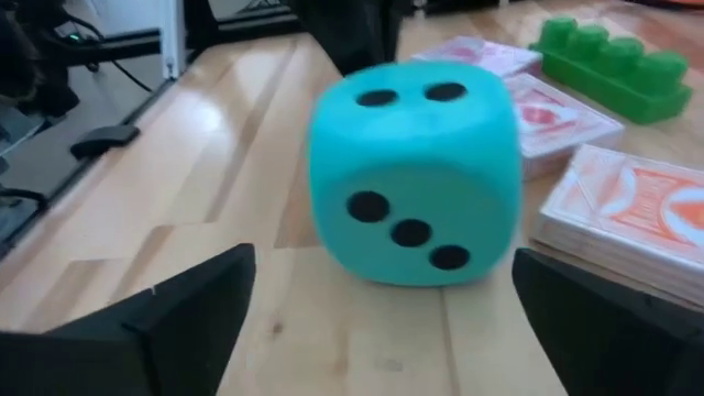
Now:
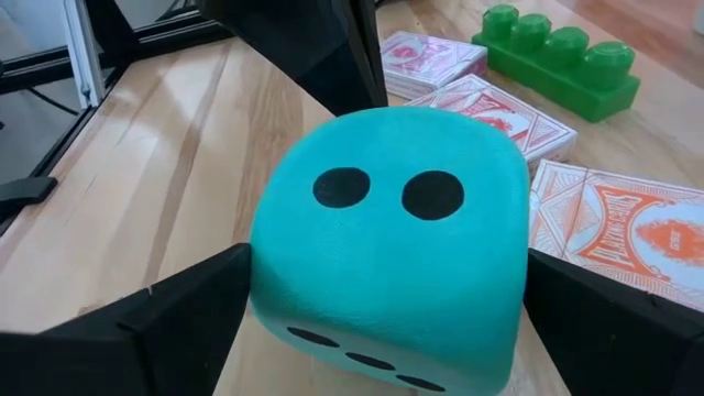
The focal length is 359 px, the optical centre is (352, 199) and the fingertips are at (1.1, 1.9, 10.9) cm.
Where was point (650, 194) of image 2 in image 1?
[687, 179]
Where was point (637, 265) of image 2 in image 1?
[665, 232]
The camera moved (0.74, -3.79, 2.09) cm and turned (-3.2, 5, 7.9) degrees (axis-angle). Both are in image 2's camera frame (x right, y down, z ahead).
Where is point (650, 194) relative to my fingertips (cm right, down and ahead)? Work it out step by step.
Same point in image 1: (687, 179)
Lens distortion: small
Corrected for the turn = (687, 179) rotated by (3.2, -5, -7.9) degrees = (628, 120)
Parallax in y = 120 − 194 = -74 px
Pixels from centre = 120 − 199 = -79 px
Depth = (focal length × move down − pixels from centre × move ahead) / parallax = (359 × (-3.79) − (-79) × 2.09) / (-74) = (-1360.61 − (-165.11)) / (-74) = -1195.5 / (-74) = 16.2 cm
Right of the camera ≈ 13.6 cm
Down from the camera ≈ -0.3 cm
From the fingertips = (right, down, depth) − fingertips = (13.6, -0.3, 16.2) − (1.1, 1.9, 10.9) = (12.5, -2.2, 5.3) cm
If I closed now, would that point be between the fingertips? no
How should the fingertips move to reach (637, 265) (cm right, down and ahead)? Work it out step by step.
Same point in image 1: (665, 232)
Lens distortion: small
Corrected for the turn = (665, 232) rotated by (3.2, -5, -7.9) degrees = (614, 172)
Parallax in y = 172 − 265 = -93 px
Pixels from centre = 172 − 199 = -27 px
Depth = (focal length × move down − pixels from centre × move ahead) / parallax = (359 × (-3.79) − (-27) × 2.09) / (-93) = (-1360.61 − (-56.43)) / (-93) = -1304.18 / (-93) = 14.0 cm
Right of the camera ≈ 11.3 cm
Down from the camera ≈ 2.6 cm
From the fingertips = (right, down, depth) − fingertips = (11.3, 2.6, 14.0) − (1.1, 1.9, 10.9) = (10.2, 0.7, 3.1) cm
If I closed now, would that point be between the fingertips? no
